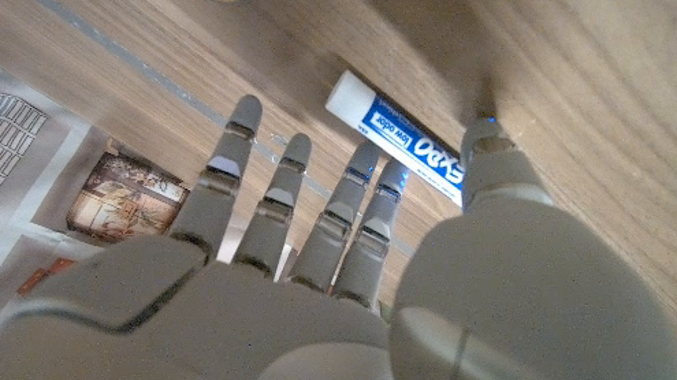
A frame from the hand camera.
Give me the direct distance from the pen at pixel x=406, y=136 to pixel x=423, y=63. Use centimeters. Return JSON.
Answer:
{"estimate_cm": 3.1}
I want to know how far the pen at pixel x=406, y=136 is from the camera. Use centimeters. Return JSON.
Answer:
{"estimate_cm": 14.9}
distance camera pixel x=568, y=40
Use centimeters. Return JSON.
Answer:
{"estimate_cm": 10.2}
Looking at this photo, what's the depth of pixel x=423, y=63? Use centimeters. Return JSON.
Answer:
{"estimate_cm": 12.9}
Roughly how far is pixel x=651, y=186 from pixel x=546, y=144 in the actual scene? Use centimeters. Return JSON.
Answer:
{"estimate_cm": 4.3}
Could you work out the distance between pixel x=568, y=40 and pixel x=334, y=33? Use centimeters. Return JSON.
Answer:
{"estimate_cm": 8.2}
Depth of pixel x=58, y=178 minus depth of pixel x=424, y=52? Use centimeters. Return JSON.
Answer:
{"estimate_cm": 27.0}
